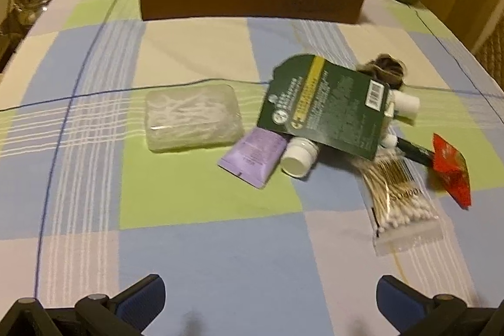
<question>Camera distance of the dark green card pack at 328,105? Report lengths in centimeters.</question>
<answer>28.0 centimeters</answer>
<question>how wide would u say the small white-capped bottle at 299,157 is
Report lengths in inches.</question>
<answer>1.1 inches</answer>
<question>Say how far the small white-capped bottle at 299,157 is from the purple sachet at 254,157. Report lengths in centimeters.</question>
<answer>3.9 centimeters</answer>
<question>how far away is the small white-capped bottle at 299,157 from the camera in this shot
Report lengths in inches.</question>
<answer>10.4 inches</answer>
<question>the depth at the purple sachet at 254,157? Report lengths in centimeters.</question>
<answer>27.5 centimeters</answer>
